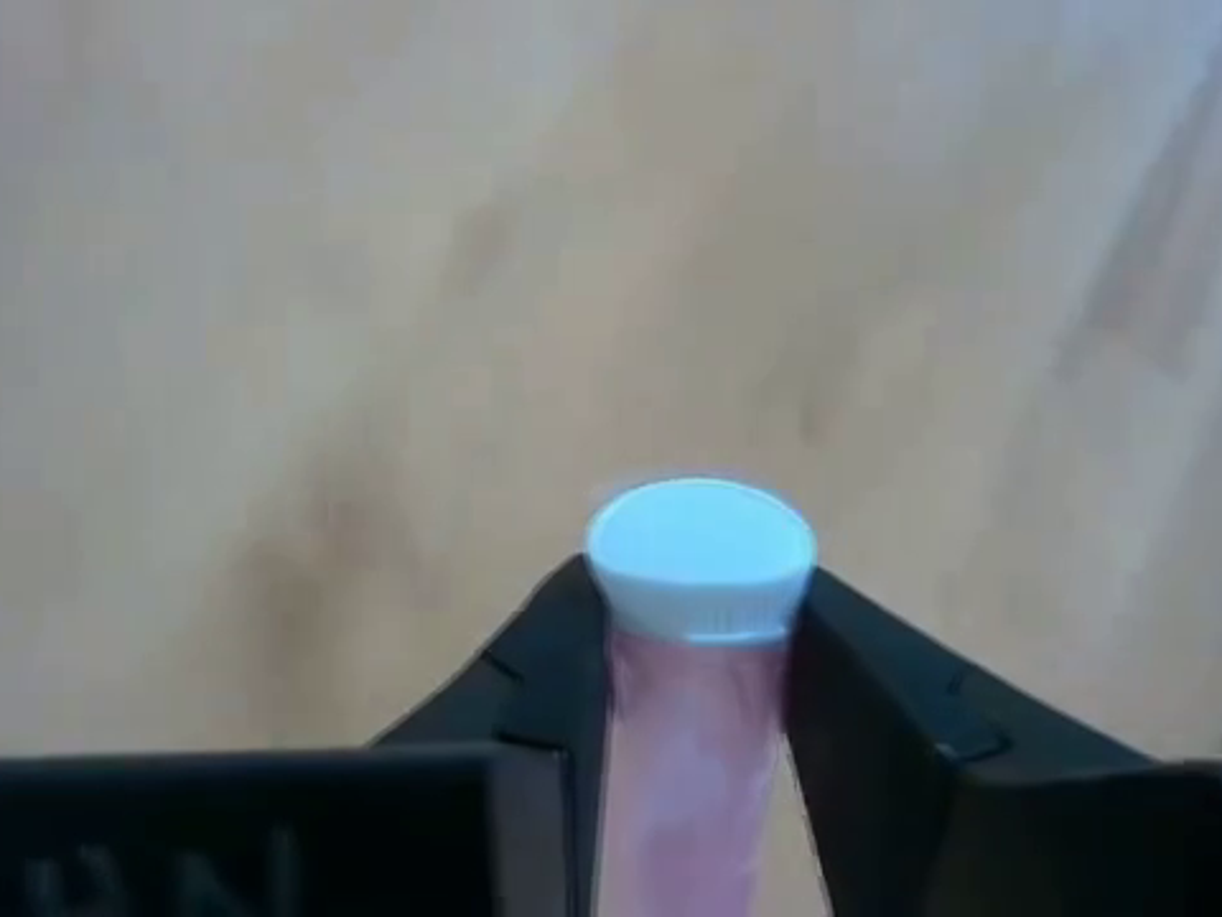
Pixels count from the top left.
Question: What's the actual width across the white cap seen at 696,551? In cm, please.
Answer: 2.6 cm

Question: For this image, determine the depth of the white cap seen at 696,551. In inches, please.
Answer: 3.7 in

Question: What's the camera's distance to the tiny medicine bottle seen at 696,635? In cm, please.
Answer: 9.1 cm

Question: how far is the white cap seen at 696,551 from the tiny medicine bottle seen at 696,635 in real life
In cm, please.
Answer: 1.0 cm

